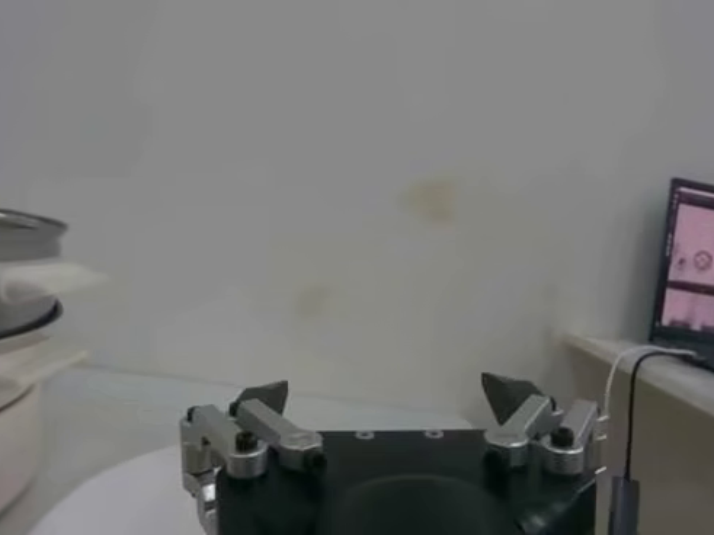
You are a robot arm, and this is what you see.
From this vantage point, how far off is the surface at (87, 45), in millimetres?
About 679 millimetres from the camera.
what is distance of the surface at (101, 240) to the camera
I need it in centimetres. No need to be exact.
Its depth is about 68 centimetres.
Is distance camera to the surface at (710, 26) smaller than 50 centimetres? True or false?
false
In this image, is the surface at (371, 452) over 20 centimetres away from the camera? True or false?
false
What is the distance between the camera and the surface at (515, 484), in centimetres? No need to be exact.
That's 14 centimetres.
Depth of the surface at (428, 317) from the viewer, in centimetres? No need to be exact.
I'd estimate 72 centimetres.
